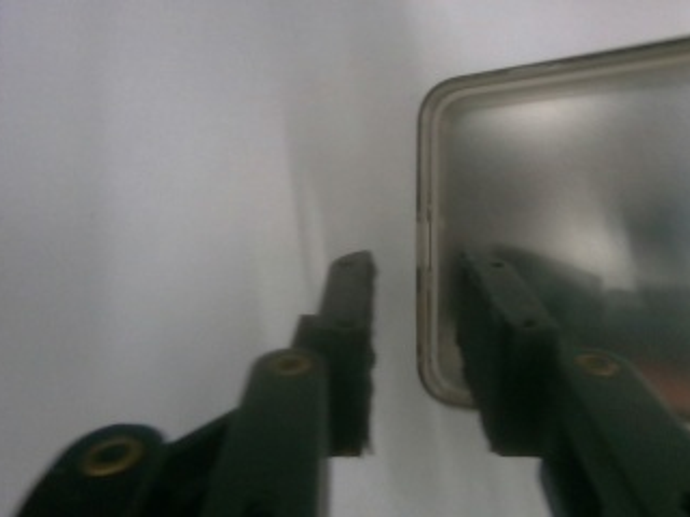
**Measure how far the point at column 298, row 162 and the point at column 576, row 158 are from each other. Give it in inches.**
~3.7 inches.

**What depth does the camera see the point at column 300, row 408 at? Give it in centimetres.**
~6.1 centimetres.

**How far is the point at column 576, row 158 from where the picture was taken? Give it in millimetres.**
~119 millimetres.

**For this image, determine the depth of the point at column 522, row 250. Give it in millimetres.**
~129 millimetres.

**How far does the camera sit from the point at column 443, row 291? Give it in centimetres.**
~15.5 centimetres.

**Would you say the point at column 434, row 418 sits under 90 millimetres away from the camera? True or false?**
False.

